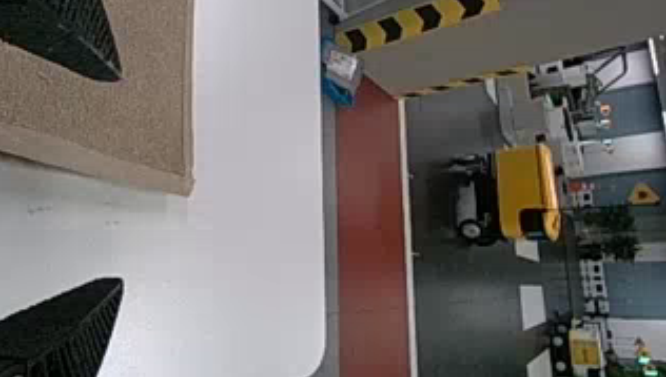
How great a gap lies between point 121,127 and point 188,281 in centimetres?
13.0

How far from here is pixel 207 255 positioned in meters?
0.373

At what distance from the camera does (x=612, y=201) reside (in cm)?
1291.1

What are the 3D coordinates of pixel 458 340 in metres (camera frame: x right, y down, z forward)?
(0.984, 1.207, 3.755)

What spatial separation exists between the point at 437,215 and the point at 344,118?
5.021ft

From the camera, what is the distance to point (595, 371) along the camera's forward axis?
7.624 metres

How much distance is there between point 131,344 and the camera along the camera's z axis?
11.91 inches

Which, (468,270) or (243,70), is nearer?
(243,70)

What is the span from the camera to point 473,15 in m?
2.081

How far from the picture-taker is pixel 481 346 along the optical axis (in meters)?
4.281

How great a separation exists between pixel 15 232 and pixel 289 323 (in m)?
0.274

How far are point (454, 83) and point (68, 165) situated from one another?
2772 millimetres

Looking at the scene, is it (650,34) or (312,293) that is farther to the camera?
(650,34)

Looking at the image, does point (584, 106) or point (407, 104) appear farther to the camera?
point (584, 106)

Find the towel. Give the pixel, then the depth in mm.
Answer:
(142, 53), 327 mm

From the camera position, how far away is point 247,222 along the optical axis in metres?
0.422

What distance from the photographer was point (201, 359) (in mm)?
354

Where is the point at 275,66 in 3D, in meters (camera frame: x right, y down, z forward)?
(-0.064, -0.133, 0.492)
